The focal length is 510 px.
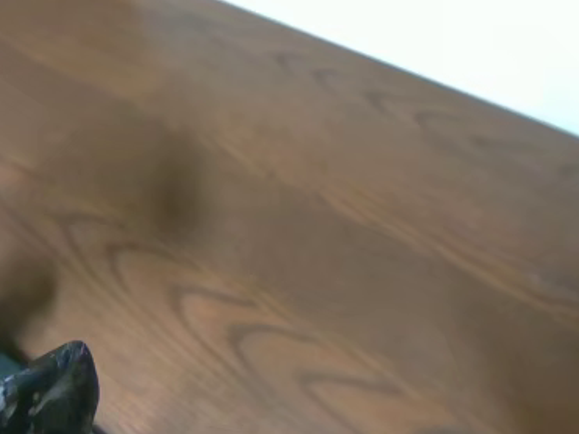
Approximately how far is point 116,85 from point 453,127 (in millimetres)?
583

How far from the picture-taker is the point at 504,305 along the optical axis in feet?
2.00

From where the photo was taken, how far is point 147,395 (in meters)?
0.57

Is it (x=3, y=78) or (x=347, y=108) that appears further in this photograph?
(x=3, y=78)

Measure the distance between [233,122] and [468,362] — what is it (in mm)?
512

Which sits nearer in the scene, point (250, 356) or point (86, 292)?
point (250, 356)

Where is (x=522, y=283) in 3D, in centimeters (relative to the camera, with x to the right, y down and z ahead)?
(29.9, 8.5, 62.7)

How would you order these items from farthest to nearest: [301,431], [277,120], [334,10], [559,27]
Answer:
[334,10] → [277,120] → [559,27] → [301,431]

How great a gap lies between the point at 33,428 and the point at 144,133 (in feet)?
2.58

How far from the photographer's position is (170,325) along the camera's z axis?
618mm

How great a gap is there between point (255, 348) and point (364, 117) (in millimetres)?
428

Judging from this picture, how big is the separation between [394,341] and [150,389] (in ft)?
0.91

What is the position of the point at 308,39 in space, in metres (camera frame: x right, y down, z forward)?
(0.038, -0.344, 0.975)

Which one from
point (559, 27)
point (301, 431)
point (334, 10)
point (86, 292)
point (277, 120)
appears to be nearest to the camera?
point (301, 431)

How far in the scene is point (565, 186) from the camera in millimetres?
721

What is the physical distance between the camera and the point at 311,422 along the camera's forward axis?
1.773ft

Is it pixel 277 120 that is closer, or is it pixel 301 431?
pixel 301 431

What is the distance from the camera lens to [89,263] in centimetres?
68.0

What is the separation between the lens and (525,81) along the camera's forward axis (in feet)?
2.56

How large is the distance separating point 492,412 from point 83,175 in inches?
25.03

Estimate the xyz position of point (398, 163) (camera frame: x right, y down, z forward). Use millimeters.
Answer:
(168, -83, 765)

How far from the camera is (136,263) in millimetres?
676

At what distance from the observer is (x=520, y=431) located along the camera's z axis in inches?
20.41
